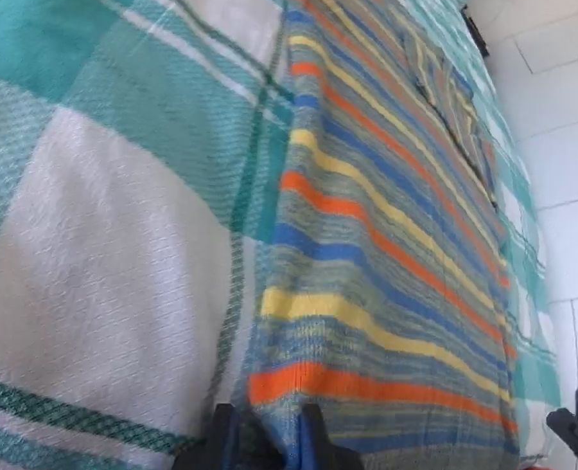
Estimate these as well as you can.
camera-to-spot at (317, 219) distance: 167 mm
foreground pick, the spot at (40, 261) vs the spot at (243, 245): The spot at (40, 261)
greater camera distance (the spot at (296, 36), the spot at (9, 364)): The spot at (296, 36)
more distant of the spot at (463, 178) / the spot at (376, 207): The spot at (463, 178)
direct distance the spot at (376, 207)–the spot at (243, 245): 100 mm
